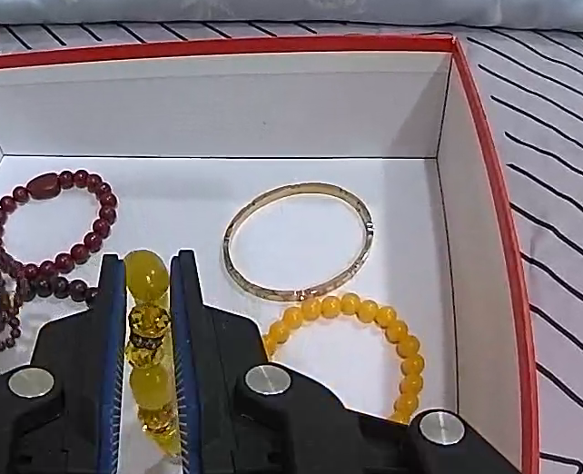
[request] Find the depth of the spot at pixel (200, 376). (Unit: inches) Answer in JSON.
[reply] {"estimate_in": 3.2}
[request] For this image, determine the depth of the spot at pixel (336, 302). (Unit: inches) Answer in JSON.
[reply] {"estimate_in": 8.3}
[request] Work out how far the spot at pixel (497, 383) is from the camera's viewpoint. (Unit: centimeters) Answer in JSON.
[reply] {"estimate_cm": 14.6}
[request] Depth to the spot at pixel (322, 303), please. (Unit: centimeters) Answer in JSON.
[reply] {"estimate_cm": 21.0}
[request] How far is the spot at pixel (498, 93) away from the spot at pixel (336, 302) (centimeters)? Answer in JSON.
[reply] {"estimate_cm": 15.1}
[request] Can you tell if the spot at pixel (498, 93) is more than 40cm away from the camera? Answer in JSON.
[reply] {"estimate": false}
